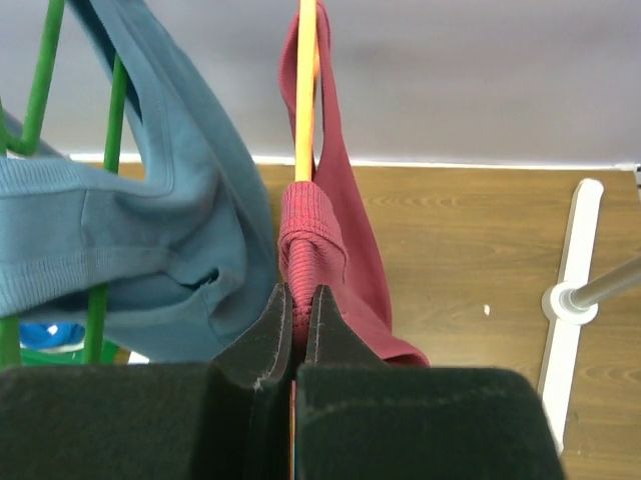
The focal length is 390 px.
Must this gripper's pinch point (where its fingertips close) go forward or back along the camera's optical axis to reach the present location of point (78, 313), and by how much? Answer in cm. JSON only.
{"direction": "forward", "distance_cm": 6.1}

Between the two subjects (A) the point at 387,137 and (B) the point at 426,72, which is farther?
(A) the point at 387,137

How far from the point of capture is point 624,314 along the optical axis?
51.3 centimetres

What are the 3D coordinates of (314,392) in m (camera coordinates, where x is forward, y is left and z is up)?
(0.032, 0.001, -0.012)

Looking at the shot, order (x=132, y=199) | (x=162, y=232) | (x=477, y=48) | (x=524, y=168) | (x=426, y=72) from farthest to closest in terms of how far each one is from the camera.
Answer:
(x=524, y=168), (x=426, y=72), (x=477, y=48), (x=162, y=232), (x=132, y=199)

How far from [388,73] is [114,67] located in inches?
11.99

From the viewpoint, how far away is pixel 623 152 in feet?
1.845

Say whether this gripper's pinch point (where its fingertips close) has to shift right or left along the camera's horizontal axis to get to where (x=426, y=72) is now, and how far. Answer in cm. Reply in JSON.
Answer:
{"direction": "right", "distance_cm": 12.7}

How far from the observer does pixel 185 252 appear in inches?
12.40

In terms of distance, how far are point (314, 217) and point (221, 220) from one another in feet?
0.825

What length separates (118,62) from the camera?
0.911 feet

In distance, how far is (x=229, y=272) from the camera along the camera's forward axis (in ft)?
1.103

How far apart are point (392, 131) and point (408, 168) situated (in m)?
0.080

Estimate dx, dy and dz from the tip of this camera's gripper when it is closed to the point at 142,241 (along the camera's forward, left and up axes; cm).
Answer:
(9.5, 10.6, 2.0)

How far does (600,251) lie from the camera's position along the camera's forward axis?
546 millimetres

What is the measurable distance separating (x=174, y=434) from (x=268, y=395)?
0.069 feet

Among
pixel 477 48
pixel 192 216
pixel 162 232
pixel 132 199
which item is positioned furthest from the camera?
pixel 477 48

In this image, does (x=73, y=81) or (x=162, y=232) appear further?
(x=73, y=81)

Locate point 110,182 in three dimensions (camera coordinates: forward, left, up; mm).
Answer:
(206, 112, 32)

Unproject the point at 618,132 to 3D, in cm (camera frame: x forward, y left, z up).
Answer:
(52.3, -39.7, 14.8)

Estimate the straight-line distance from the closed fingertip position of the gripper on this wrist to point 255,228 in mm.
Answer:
325

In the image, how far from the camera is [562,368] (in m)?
0.479

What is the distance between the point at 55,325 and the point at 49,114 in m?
0.325

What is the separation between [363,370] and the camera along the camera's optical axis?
0.034 meters

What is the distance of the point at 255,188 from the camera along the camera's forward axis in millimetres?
493

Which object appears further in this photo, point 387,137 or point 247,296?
point 387,137

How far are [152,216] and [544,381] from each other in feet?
1.588
